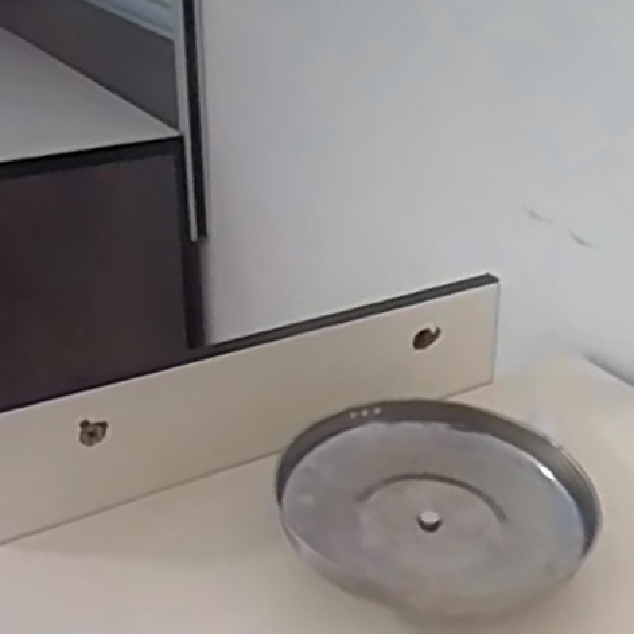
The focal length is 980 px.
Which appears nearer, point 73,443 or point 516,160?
point 73,443

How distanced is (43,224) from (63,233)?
0.031 m

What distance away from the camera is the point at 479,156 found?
174.5cm

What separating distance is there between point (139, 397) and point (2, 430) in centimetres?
8.4

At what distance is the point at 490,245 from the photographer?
1.891 meters

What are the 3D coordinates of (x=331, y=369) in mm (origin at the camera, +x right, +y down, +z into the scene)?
(10, 37, 691)

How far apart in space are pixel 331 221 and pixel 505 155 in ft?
1.305

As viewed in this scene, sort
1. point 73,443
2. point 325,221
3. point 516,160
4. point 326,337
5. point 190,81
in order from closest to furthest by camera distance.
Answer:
point 73,443
point 326,337
point 190,81
point 516,160
point 325,221

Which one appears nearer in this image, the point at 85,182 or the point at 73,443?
the point at 73,443

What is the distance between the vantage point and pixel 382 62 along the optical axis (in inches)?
63.23

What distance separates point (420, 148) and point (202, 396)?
47.29 inches

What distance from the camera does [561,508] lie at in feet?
1.936

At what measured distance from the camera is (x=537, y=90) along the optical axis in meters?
1.576

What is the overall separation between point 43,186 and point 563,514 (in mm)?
949

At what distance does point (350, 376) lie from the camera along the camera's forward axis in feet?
2.303

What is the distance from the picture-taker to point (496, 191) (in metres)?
1.794

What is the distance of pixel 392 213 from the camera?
1937 mm

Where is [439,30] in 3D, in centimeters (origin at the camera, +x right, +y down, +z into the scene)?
(19.2, -45.0, 153.5)

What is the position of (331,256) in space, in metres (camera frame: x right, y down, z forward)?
(0.031, -0.125, 2.030)

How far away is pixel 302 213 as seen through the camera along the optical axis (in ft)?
6.326

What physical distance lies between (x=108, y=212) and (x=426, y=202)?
705 mm

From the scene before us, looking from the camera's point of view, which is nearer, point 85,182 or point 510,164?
point 85,182

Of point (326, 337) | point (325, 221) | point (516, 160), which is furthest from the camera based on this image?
point (325, 221)
